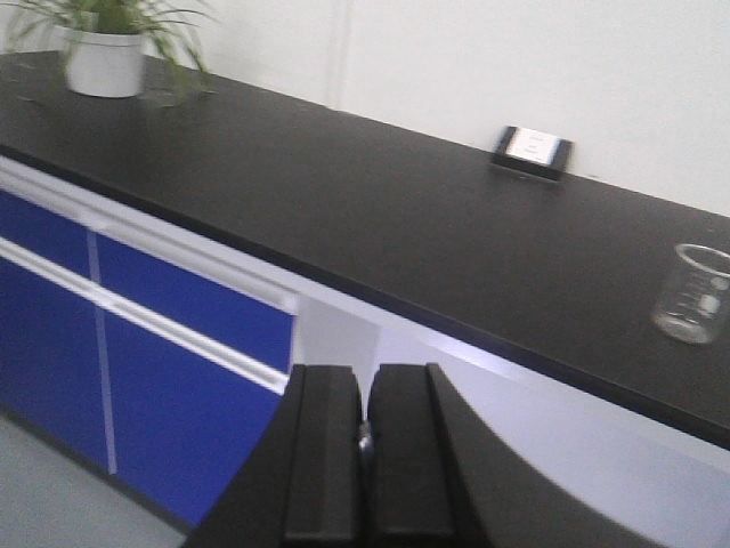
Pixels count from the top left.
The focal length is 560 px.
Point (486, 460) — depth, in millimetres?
83 millimetres
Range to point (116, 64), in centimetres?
115.6 centimetres
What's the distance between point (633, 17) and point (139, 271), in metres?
0.978 metres
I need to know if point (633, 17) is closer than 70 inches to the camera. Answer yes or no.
Yes
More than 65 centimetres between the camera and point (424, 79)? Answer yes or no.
Yes
